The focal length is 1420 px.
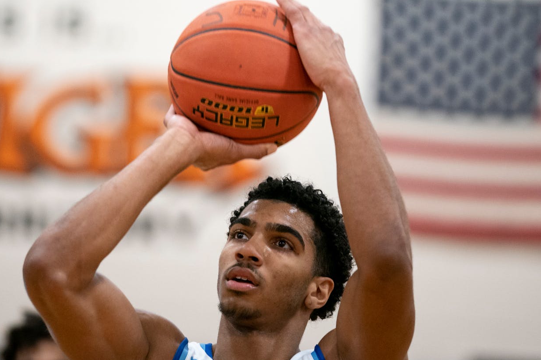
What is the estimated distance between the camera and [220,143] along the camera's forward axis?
5075mm

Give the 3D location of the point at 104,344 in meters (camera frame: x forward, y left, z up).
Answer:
(4.48, 0.52, -0.52)

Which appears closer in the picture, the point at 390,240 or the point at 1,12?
the point at 390,240

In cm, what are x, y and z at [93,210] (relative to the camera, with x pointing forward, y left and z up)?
(449, 56, -10)

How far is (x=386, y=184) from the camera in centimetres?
448

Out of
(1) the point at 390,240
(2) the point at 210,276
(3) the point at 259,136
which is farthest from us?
(2) the point at 210,276

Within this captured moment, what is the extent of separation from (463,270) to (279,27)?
827cm

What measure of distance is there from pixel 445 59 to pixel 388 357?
932 cm

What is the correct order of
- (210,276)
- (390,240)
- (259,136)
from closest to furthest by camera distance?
(390,240) → (259,136) → (210,276)

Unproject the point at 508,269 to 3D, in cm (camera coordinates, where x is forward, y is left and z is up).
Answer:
(1295, -217, -82)

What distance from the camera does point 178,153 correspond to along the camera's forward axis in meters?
4.84

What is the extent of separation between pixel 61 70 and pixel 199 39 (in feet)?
30.0

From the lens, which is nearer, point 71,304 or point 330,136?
point 71,304

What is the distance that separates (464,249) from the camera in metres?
13.1

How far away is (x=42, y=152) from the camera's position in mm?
13711

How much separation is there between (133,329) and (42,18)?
32.2ft

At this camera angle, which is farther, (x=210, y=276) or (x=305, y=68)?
(x=210, y=276)

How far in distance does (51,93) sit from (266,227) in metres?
8.95

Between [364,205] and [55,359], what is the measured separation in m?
3.29

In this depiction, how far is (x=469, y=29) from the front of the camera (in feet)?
44.3

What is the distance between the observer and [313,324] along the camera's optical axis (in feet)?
39.0

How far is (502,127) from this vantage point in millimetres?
13270

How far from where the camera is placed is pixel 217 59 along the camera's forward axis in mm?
4936
